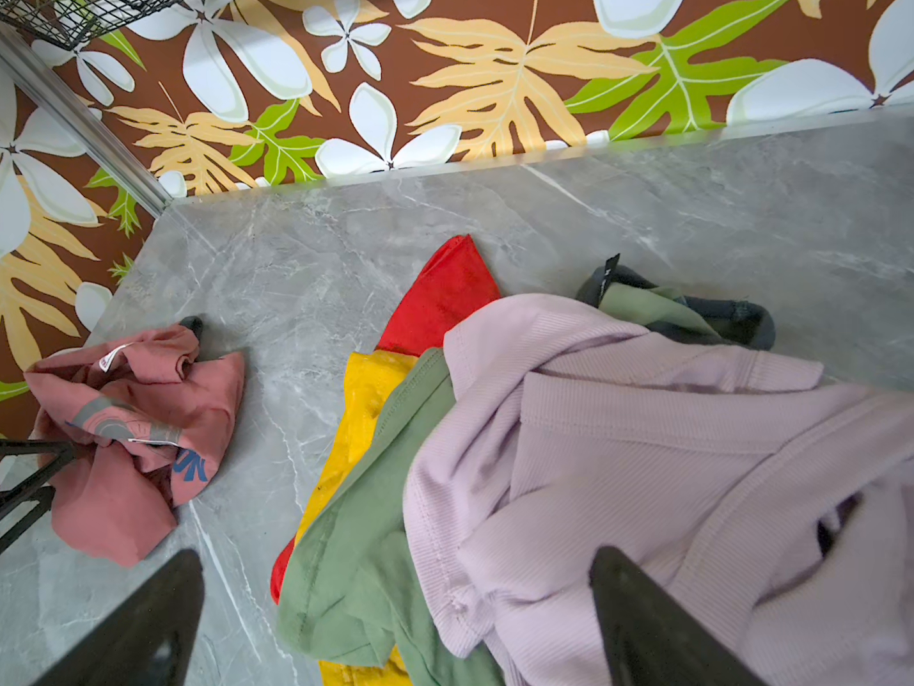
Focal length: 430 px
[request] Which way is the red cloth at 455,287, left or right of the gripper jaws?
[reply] right
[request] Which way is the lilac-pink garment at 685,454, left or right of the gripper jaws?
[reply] right
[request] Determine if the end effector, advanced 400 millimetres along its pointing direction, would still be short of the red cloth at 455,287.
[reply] no
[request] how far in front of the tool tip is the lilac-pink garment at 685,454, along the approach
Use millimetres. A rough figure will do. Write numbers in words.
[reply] seventy-six millimetres
